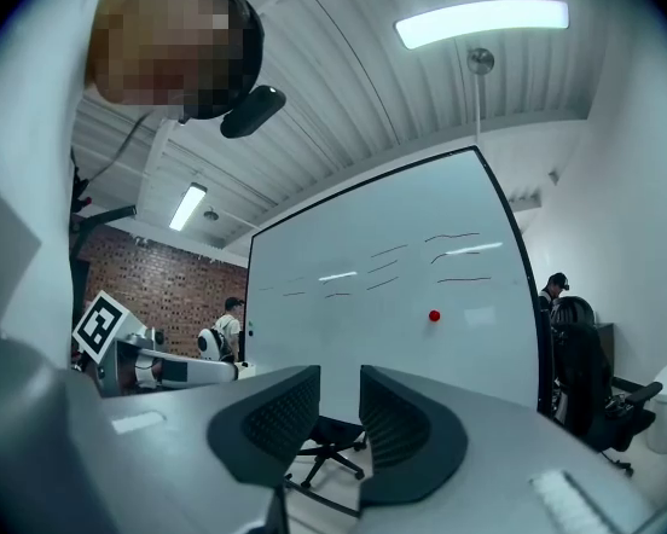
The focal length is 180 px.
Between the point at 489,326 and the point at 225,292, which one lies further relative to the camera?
the point at 225,292

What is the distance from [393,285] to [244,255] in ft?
11.480

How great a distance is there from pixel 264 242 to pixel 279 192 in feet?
5.058

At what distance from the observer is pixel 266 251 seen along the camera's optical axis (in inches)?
34.18

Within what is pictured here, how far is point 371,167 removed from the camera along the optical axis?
5.342ft

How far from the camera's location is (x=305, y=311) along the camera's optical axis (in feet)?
2.097

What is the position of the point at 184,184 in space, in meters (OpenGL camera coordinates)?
(-1.790, 1.013, -1.762)

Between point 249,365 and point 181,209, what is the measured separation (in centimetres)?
190.4

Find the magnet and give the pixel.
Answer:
(435, 315)

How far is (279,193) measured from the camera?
219.9cm

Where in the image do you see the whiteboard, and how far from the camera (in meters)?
[360, 335], 0.502 meters

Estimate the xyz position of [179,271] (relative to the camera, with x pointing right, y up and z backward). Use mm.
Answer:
(-2400, -38, -2376)

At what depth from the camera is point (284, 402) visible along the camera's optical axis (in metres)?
0.073

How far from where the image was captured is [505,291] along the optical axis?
1.071ft

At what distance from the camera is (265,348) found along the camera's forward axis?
709 millimetres

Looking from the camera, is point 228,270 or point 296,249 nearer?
point 296,249

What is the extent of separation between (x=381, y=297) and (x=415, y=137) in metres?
1.694

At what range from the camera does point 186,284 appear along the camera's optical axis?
2432 mm

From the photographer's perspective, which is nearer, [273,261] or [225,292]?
[273,261]
